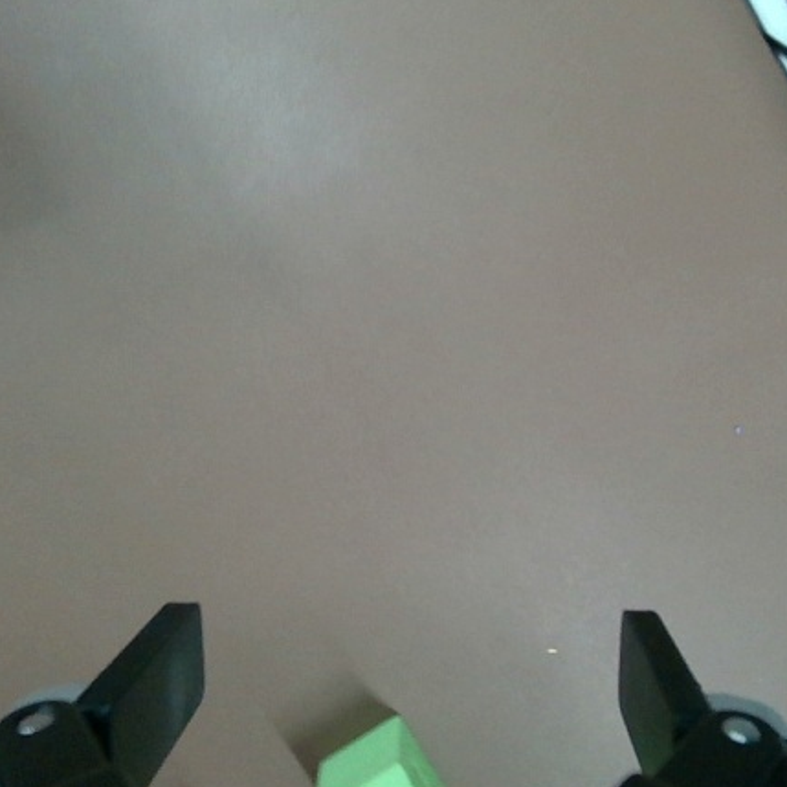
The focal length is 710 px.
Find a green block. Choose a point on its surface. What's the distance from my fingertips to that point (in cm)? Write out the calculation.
Where the fingertips would meet: pixel (412, 647), depth ≈ 16.4 cm
Green block: pixel (380, 773), depth ≈ 40.6 cm
Forward = object depth - fingertip depth = 40.6 - 16.4 = 24.2 cm
Right of the fingertips ≈ -3.4 cm
Down from the fingertips ≈ 16.5 cm
Total distance = √(forward² + right² + down²) = √(24.2² + (-3.4)² + 16.5²) = 29.5 cm
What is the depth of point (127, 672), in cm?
12.0
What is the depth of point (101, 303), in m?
0.442
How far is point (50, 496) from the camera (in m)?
0.439
